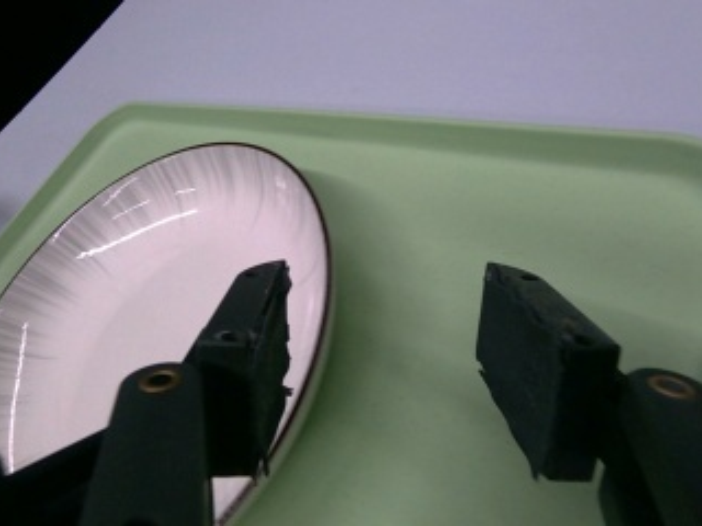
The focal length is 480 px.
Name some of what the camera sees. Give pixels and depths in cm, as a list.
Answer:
- plate [115, 296]: 23.1 cm
- tray [553, 187]: 16.3 cm

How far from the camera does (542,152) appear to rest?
0.552 feet

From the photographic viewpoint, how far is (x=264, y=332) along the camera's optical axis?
82 millimetres

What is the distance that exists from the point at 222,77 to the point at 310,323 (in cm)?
21.2

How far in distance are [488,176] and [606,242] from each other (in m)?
0.05

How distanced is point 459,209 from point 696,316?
0.08 metres

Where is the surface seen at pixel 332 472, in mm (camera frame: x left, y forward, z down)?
(6, 146, 65)

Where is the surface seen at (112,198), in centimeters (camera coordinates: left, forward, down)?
(11.8, 23.1, -3.2)

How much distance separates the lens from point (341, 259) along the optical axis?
187 mm

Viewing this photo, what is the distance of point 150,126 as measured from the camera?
315mm

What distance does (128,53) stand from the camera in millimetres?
402

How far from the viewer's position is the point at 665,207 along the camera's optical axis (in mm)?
144

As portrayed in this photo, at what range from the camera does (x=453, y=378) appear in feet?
0.47

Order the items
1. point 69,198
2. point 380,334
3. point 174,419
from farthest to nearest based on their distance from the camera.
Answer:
point 69,198 > point 380,334 > point 174,419

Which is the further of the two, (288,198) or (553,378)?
(288,198)

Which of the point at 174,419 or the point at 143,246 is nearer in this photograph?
the point at 174,419

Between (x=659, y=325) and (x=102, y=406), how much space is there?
8.18 inches

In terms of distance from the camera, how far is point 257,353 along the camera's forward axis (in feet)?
0.25
